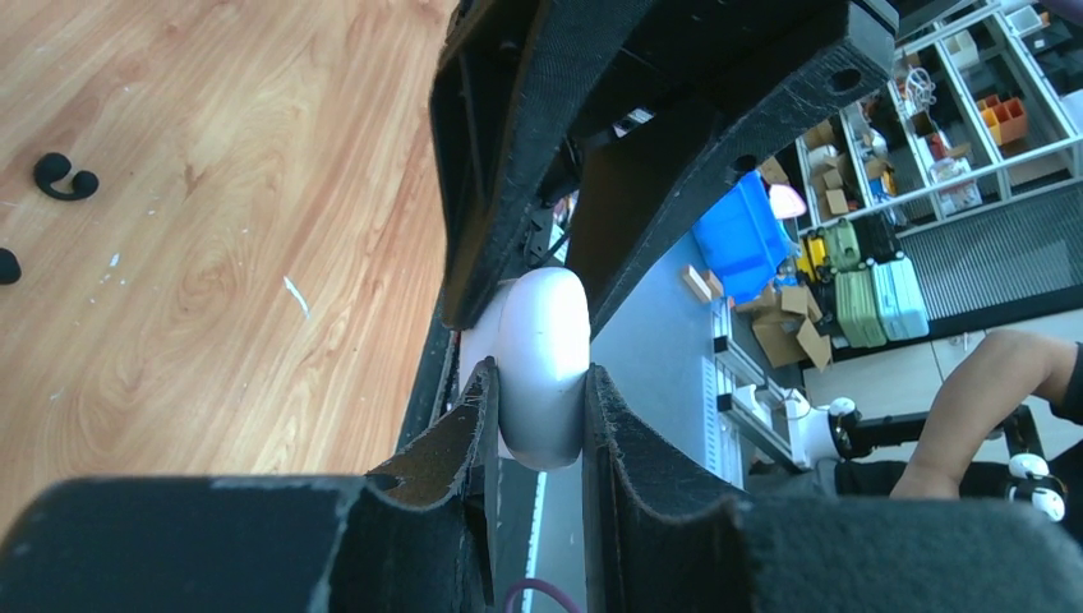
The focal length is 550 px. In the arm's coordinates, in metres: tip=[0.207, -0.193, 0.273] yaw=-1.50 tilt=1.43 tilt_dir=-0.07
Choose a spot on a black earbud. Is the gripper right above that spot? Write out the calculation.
Black earbud: at (54, 166)
Going straight down, the gripper lands at: (203, 487)
Error right in the picture ≈ -0.122 m
Error up in the picture ≈ 0.148 m
Picture right, in the arm's axes = (cos(yaw), sin(yaw)) = (cos(-1.50), sin(-1.50)) = (0.071, -0.997)
Picture up, in the arm's axes = (-sin(yaw), cos(yaw)) = (0.997, 0.071)
Move = error right × picture right + error up × picture up = -0.122 × (0.071, -0.997) + 0.148 × (0.997, 0.071) = (0.139, 0.132) m
Goal = tip + move = (0.207, -0.193) + (0.139, 0.132) = (0.346, -0.061) m
Length of the move = √(0.139² + 0.132²) = 0.192 m
Lined up (within 0.02 m)? 0.192 ≥ 0.02, so no
